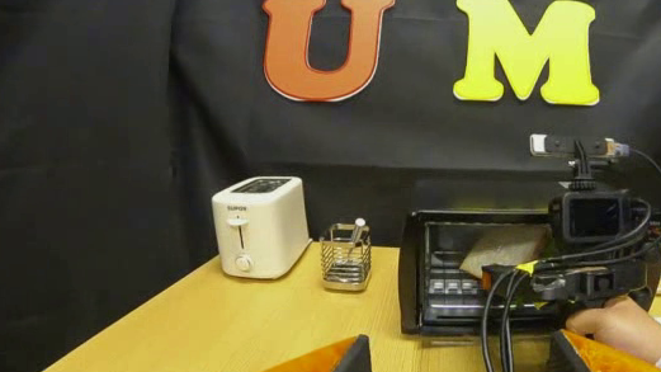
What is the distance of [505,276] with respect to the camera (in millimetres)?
319

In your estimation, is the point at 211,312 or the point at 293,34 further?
the point at 293,34

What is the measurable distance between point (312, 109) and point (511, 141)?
18.05 inches

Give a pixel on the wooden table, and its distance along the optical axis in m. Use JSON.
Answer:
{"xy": [169, 335], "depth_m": 0.498}

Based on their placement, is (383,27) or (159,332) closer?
(159,332)

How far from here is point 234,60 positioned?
0.933m

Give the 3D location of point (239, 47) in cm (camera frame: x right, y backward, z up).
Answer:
(-24.4, -92.5, 36.7)

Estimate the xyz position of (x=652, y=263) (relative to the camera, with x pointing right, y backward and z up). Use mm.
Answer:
(372, -361, -116)

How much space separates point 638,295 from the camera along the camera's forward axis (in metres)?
0.368

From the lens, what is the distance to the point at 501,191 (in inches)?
21.19

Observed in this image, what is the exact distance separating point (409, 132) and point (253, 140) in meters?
0.369

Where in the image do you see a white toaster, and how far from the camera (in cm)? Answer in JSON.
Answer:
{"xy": [260, 226], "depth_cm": 65.3}

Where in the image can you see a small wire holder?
[346,255]

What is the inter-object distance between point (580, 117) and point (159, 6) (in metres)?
1.085

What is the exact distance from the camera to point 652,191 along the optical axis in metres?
0.746

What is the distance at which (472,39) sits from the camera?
819 millimetres

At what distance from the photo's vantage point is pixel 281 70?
36.04 inches

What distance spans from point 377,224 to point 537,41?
0.610 m

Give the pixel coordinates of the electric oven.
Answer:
[467,281]

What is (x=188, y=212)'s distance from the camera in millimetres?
1046

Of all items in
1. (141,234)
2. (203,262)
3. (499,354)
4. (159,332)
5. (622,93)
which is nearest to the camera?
(499,354)
